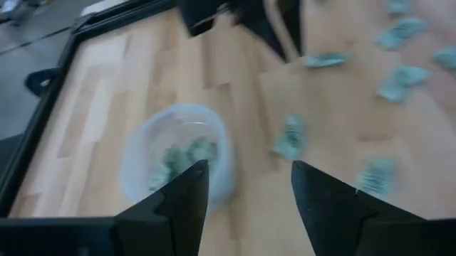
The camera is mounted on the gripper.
How long would the pale green sachet near (409, 27) be if I held it up to a ruler? I need it in inches. -> About 2.4 inches, I think.
What's the camera's distance to the pale green sachet near (409, 27)? I need it in inches. -> 11.8 inches or so.
